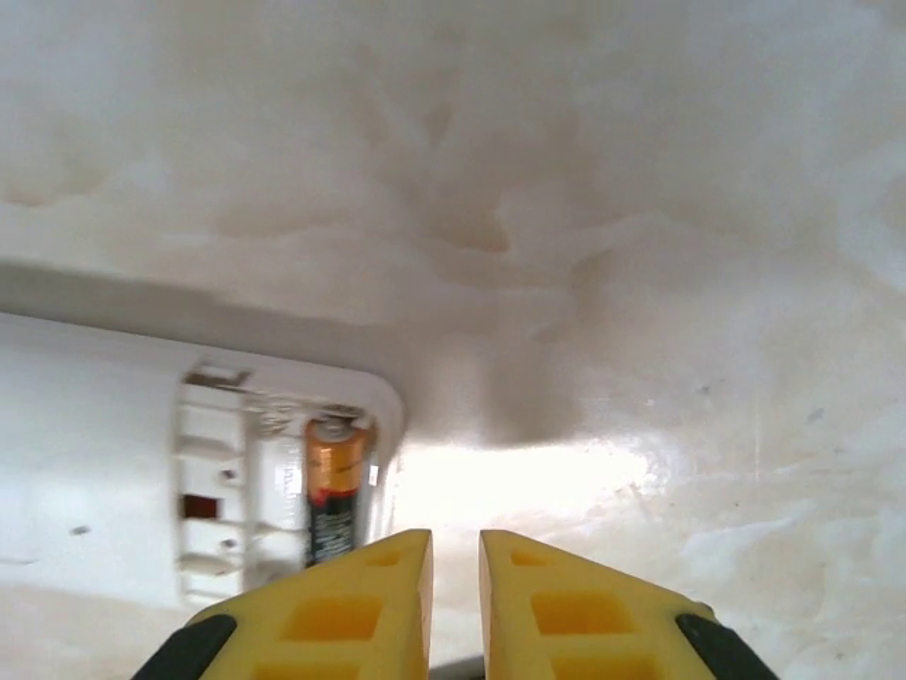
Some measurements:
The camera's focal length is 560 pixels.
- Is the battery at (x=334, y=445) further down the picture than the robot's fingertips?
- no
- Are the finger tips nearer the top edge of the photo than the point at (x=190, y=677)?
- yes
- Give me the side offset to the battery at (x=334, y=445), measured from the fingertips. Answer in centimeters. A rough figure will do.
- 2 centimeters left
